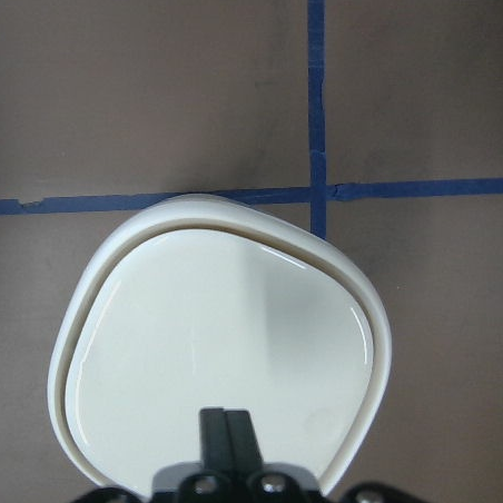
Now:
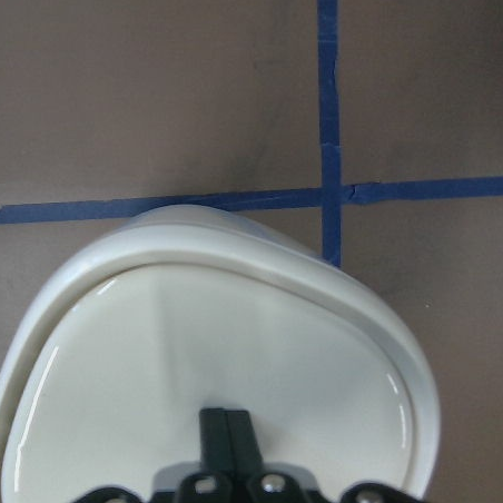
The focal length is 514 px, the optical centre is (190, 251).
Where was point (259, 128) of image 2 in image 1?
[259, 137]
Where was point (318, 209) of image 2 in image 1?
[307, 205]
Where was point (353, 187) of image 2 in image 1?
[336, 186]
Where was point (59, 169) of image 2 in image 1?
[92, 168]
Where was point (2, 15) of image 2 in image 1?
[49, 40]
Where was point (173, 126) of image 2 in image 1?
[187, 134]
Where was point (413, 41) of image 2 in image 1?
[386, 67]
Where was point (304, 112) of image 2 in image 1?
[296, 124]
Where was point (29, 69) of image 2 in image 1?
[70, 85]
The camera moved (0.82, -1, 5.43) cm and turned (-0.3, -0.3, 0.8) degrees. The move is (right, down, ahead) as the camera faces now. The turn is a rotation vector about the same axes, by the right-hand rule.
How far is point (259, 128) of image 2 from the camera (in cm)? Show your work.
Same point in image 1: (259, 137)
Lens distortion: small
Corrected for the turn = (259, 137) rotated by (0.3, 0.3, -0.8) degrees = (260, 133)
Parallax in y = 133 - 128 = 5 px, too small to triangulate
Estimated depth ≈ 26.3 cm
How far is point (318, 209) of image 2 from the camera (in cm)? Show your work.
Same point in image 1: (307, 205)
Lens distortion: small
Corrected for the turn = (307, 205) rotated by (0.3, 0.3, -0.8) degrees = (309, 201)
Parallax in x = 309 - 318 = -9 px, too small to triangulate
Estimated depth ≈ 27.1 cm
